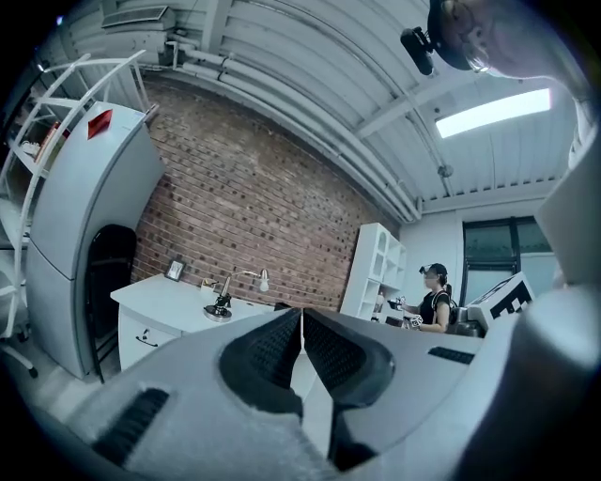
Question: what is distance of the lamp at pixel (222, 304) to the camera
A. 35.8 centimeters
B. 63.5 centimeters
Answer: B

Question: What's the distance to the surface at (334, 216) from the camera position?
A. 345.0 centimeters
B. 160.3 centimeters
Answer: B

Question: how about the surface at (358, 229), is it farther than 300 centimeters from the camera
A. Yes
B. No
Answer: B

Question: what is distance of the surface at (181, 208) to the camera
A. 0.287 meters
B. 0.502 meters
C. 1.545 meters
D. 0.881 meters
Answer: D

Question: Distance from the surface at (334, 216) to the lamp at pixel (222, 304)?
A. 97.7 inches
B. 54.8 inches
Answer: B

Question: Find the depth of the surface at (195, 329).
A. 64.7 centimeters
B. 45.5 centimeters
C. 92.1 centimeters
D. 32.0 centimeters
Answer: B

